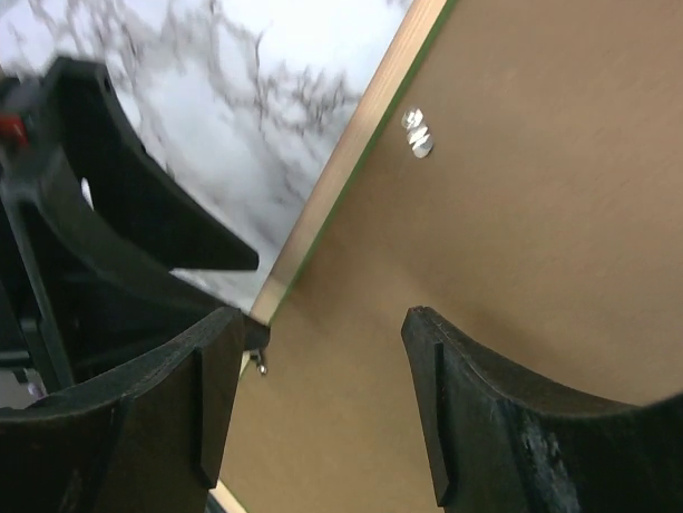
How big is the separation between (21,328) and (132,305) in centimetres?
3.4

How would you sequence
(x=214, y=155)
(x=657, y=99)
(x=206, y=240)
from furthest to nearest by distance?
1. (x=214, y=155)
2. (x=206, y=240)
3. (x=657, y=99)

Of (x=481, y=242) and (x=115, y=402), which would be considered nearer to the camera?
(x=115, y=402)

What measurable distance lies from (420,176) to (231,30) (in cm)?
16.3

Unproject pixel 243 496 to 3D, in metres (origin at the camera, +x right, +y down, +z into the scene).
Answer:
(-0.065, 0.159, 0.287)

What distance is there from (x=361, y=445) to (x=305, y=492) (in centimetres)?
5.5

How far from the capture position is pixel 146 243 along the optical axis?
21.8 centimetres

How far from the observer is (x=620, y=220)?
6.80 inches

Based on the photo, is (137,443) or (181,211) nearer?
(137,443)

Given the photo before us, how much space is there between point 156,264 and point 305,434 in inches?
5.87

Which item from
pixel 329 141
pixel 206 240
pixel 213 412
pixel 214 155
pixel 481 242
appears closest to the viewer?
pixel 213 412

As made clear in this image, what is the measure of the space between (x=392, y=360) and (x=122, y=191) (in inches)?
6.08

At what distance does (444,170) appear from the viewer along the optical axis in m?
0.205

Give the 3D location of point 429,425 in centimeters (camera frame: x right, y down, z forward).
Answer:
(2.5, 4.8, 12.3)

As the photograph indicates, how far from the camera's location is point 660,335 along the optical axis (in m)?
0.169

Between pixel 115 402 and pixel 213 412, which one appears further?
pixel 213 412

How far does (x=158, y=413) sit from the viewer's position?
0.084m

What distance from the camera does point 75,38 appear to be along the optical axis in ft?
1.171

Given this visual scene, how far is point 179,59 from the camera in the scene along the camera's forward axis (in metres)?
0.300

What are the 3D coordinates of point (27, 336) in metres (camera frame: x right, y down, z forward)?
(-0.104, 0.026, 0.143)

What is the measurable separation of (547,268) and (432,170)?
68mm

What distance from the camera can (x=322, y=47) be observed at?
0.799 ft

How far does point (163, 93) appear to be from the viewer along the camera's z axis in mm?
311
